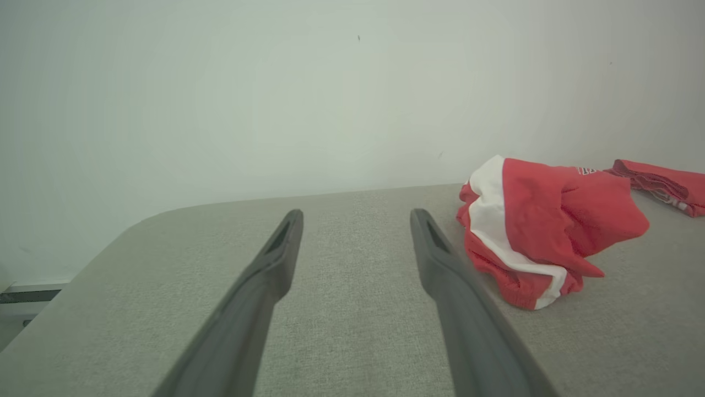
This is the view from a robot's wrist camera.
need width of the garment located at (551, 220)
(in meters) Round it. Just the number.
0.16
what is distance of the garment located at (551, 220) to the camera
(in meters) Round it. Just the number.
0.22
